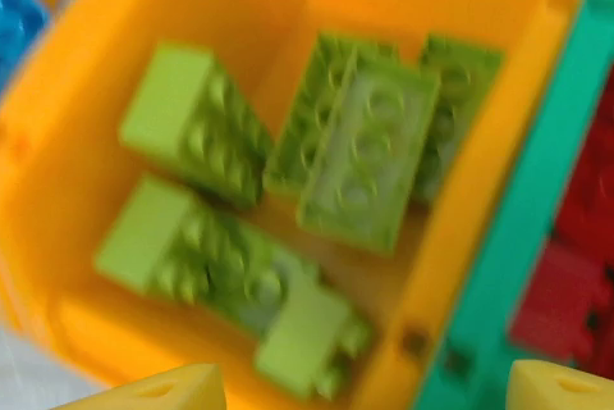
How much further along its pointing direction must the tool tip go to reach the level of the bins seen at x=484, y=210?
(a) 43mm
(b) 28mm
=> (b) 28mm
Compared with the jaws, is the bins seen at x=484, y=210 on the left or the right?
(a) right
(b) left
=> (a) right
